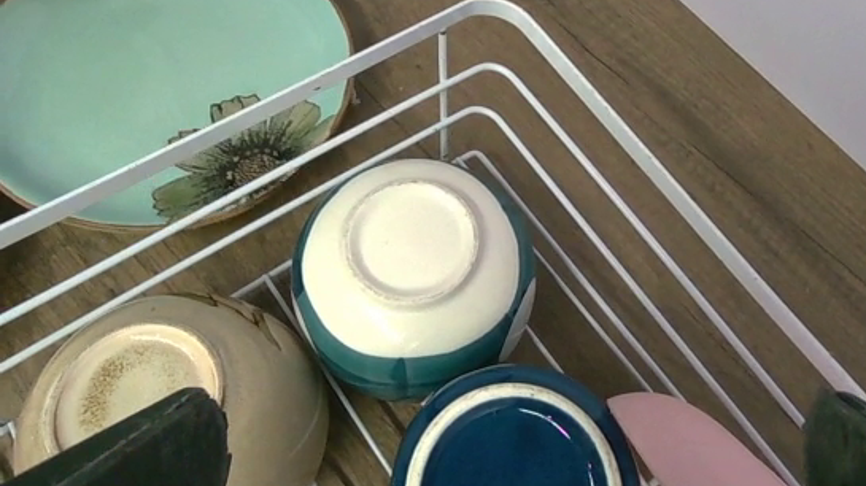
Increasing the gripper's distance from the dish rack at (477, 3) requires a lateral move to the right.
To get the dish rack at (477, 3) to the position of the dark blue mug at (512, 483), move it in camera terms 14mm right, 178mm down and 70mm back.
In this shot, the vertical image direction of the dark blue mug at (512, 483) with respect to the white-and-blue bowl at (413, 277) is down.
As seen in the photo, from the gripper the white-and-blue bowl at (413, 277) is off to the left.
